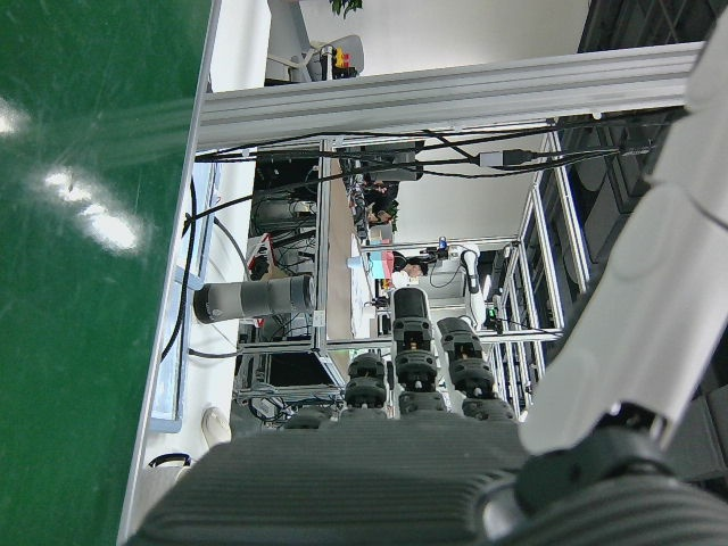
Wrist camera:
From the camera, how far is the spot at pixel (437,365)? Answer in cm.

Close to 21.3 cm.

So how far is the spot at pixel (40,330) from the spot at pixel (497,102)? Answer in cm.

About 47.2 cm, straight-line.

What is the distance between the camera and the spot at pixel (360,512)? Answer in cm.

Close to 7.5 cm.

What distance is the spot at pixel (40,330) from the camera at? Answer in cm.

21.9 cm, roughly.

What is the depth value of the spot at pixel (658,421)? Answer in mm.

I'd estimate 70 mm.

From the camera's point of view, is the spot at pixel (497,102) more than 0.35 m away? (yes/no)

yes

